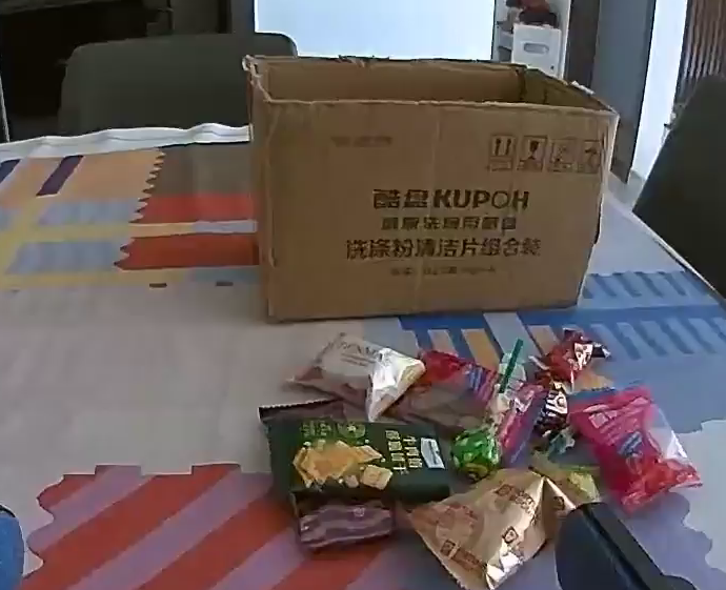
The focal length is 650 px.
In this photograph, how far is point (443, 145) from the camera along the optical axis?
38.1 cm

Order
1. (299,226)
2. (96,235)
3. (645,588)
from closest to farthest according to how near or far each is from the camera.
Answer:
(645,588)
(299,226)
(96,235)

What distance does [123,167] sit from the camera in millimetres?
697

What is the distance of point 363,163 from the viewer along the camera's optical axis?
0.379 meters

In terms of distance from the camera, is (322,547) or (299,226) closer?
(322,547)

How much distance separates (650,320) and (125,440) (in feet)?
1.250

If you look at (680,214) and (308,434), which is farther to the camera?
(680,214)

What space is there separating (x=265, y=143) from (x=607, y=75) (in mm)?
3643

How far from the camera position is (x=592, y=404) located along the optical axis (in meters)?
0.334

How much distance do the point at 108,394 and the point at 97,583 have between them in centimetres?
13.5

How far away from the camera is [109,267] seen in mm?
491

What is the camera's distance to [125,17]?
2.634m

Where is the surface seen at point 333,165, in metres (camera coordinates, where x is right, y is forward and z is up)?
(-0.017, 0.376, 0.076)

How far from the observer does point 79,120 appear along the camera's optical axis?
892 mm

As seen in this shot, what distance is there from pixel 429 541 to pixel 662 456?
13.5 centimetres

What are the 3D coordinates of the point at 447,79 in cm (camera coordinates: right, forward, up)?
(7.1, 50.4, 17.5)

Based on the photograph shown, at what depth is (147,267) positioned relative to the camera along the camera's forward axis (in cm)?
49.1

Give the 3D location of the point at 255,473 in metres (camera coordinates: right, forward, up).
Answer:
(-0.053, 0.314, -0.090)

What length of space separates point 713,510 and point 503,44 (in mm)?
3854

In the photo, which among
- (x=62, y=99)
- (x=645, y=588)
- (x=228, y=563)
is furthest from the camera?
(x=62, y=99)

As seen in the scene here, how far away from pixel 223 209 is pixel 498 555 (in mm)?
441

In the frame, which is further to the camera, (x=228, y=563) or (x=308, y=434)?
(x=308, y=434)

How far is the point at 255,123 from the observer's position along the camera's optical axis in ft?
1.256
